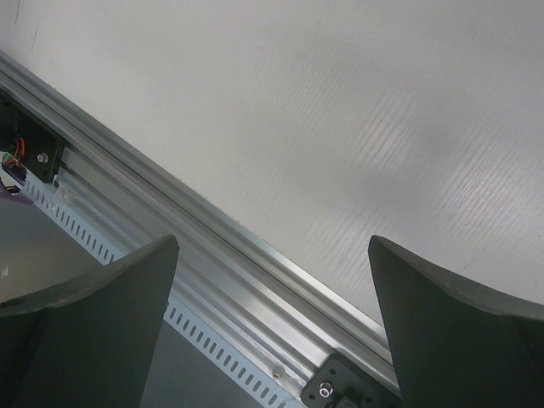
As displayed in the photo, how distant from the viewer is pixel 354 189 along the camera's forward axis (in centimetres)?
29.1

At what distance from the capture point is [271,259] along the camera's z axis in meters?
0.340

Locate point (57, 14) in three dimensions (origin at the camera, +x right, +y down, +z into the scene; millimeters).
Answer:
(-261, -235, 397)

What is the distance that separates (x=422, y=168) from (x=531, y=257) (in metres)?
0.102

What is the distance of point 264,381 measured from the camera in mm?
364

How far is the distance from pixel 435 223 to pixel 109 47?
15.32 inches

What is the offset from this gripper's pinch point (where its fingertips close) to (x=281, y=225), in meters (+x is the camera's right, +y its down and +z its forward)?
(0.010, -0.001, 0.177)

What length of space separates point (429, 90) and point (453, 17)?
0.052 metres

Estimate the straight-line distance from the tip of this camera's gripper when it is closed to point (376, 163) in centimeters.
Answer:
16.8

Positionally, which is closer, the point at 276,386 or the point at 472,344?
the point at 472,344

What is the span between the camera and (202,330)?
38.8cm

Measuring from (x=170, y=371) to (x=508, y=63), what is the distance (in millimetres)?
471

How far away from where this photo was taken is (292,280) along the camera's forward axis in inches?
13.16

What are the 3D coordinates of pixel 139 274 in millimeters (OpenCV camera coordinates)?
(-44, 22, 110)

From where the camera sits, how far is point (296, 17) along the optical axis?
0.286m

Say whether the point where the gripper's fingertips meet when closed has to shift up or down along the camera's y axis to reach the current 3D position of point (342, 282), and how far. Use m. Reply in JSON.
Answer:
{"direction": "down", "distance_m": 0.052}

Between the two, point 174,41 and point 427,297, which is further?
point 174,41

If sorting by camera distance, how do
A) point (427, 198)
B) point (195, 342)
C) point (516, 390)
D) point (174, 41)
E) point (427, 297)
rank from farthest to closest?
1. point (195, 342)
2. point (174, 41)
3. point (427, 198)
4. point (427, 297)
5. point (516, 390)

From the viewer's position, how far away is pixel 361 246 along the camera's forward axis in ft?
0.975

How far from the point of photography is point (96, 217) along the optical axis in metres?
0.428

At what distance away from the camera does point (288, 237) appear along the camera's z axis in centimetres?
32.6

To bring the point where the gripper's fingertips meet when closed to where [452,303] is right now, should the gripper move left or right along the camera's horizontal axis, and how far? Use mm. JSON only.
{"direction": "right", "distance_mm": 46}

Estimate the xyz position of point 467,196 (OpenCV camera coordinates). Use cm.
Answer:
(15.1, -0.9, 25.7)

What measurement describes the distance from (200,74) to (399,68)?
0.624 ft

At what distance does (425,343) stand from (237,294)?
283 mm

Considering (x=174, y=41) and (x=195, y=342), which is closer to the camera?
(x=174, y=41)

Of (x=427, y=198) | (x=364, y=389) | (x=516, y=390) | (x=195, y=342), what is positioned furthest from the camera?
(x=195, y=342)
